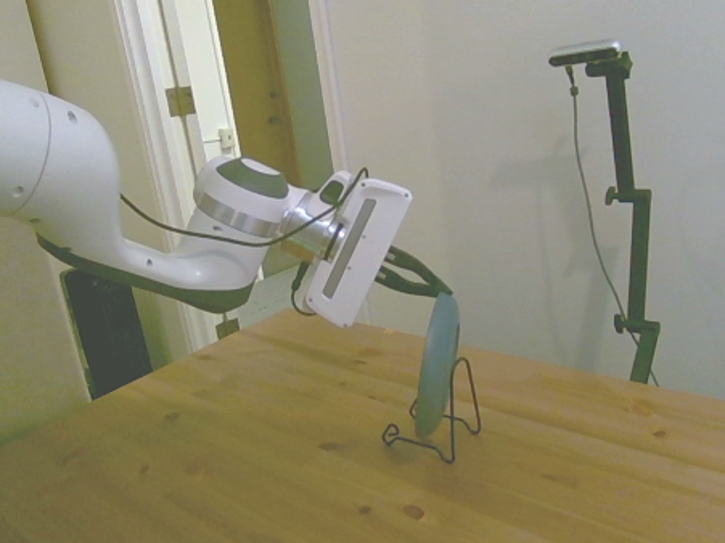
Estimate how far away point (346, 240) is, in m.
0.812
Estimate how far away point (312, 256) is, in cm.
79.7
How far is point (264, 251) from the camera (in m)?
0.735
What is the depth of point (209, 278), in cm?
70.4
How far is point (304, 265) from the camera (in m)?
0.830
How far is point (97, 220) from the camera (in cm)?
56.6
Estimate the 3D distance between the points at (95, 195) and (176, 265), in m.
0.153
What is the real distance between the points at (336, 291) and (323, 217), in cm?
10.1
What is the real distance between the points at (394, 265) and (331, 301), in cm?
9.4
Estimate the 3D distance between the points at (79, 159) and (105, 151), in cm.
2.8
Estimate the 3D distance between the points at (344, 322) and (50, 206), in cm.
39.8
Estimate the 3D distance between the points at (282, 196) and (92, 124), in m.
0.229
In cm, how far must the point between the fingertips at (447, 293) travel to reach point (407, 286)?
5.4
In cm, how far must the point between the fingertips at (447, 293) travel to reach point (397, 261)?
7.9
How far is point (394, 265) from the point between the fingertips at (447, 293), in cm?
7.9
